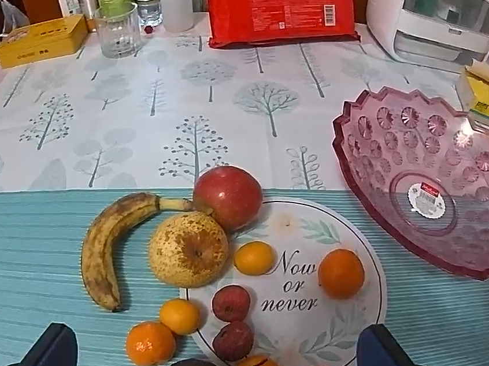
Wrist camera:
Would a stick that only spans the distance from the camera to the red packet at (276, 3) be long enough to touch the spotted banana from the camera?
yes
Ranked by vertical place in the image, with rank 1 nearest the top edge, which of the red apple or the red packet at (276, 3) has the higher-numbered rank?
the red apple
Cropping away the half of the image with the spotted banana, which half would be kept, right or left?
right
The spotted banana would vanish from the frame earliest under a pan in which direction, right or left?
right
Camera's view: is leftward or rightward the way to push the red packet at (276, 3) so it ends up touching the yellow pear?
leftward
